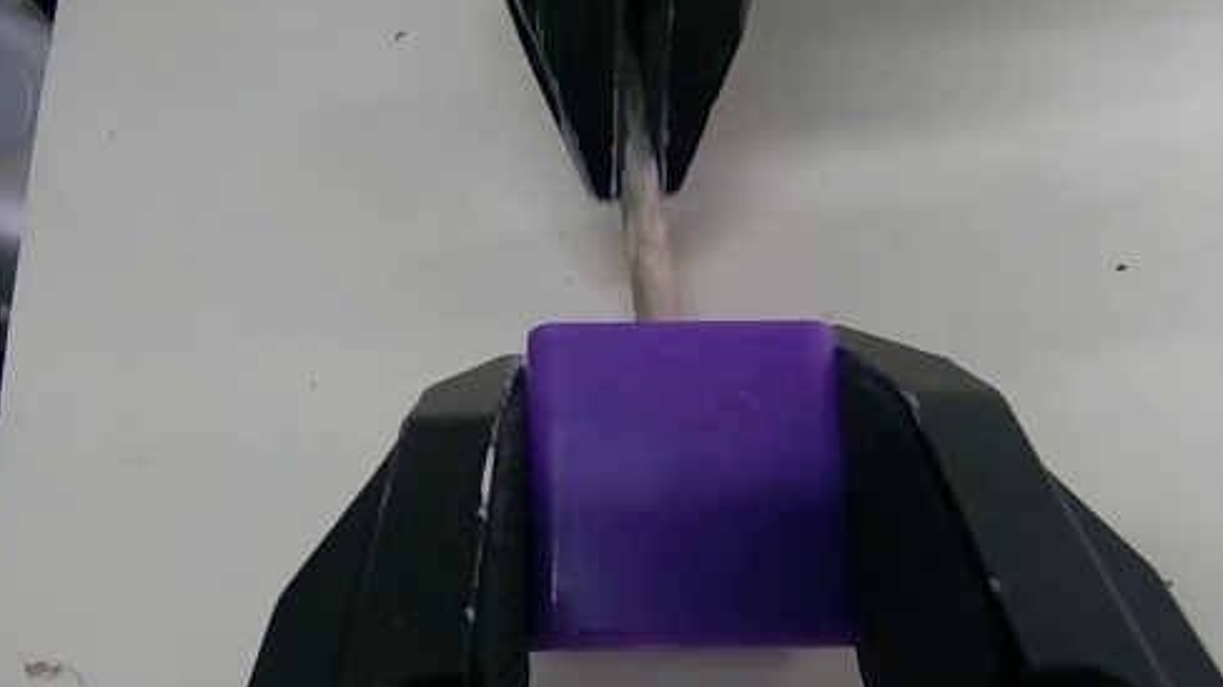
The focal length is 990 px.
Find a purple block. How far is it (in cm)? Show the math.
Location: (687, 447)
Edge pixels: (687, 324), (691, 645)
Size in the image = √((691 - 687)² + (645 - 324)²) = 321 px
Real size ≈ 2.7 cm
Depth = focal length × real size / size in the image = 990 × 2.7 / 321 = 8.3 cm
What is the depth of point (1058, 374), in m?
0.11
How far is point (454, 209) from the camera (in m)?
0.12
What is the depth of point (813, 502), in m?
0.08
